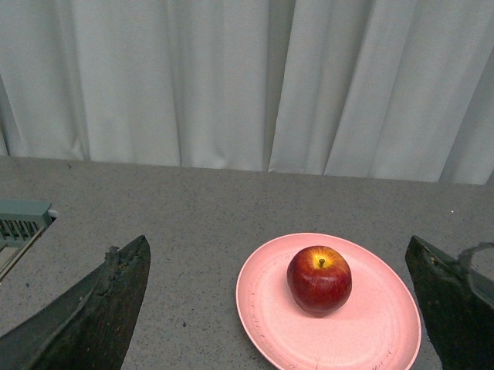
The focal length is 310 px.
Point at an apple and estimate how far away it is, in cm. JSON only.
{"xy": [320, 280], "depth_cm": 35.3}
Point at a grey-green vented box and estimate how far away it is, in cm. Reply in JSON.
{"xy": [22, 220], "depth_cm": 54.0}
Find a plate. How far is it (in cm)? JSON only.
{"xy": [370, 332], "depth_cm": 37.3}
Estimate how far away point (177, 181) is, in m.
0.65
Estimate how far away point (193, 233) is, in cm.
51.6
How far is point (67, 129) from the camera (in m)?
0.67
